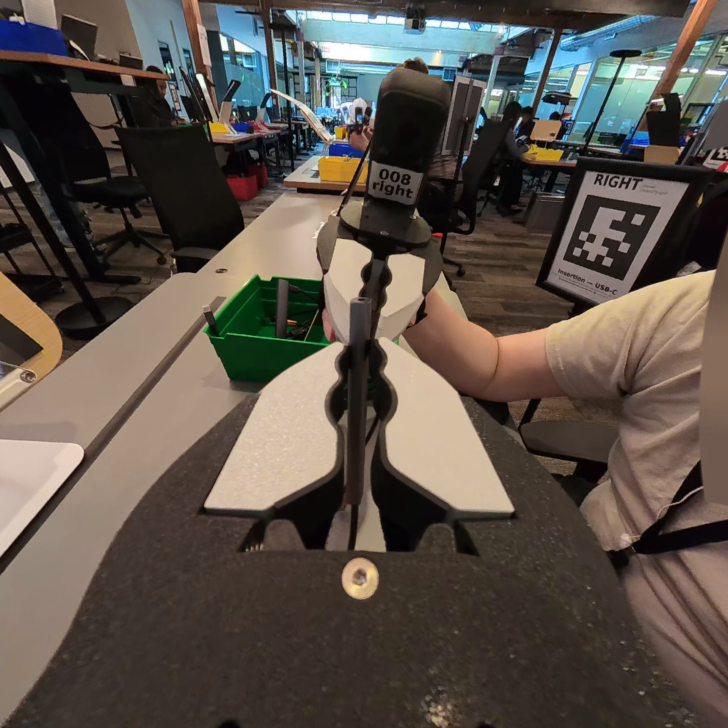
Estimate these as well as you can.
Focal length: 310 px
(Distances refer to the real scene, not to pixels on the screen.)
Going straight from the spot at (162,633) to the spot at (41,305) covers 282.2 cm.
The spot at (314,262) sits 101.3 cm from the camera.
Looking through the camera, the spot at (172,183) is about 123.6 cm away.
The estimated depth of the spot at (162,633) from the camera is 4.3 cm.
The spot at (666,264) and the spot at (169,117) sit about 329.3 cm from each other.
